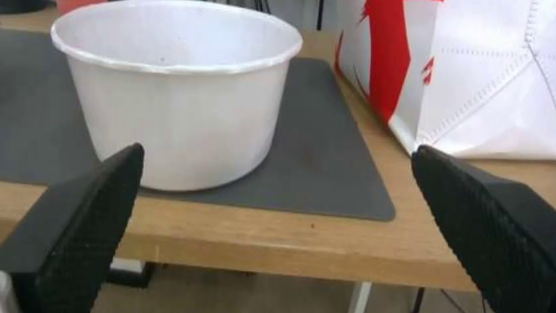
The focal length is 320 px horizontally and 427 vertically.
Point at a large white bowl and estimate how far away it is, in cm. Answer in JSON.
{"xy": [180, 77], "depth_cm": 22.3}
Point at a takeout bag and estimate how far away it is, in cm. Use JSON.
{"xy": [453, 6], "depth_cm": 31.4}
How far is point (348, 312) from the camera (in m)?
1.234
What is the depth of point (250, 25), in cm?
40.2
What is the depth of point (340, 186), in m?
0.307
